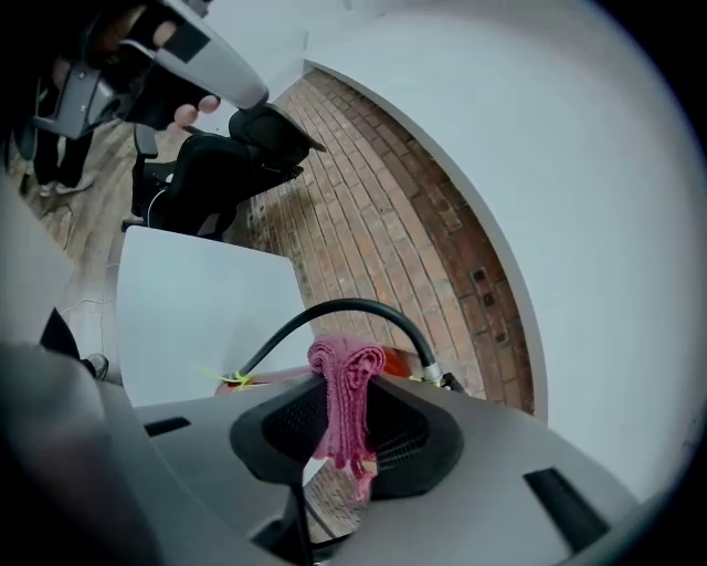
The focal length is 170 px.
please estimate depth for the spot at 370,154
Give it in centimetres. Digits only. 58.6
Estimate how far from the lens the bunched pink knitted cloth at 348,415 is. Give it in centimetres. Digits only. 8.6
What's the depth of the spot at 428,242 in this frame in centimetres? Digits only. 49.2
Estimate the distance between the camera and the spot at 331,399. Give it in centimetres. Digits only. 9.0
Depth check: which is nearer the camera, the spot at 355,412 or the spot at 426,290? spot at 355,412
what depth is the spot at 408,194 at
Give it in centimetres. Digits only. 52.0
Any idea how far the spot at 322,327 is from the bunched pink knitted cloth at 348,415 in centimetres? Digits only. 58.4
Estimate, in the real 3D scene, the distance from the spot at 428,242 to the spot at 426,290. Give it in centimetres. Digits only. 15.2
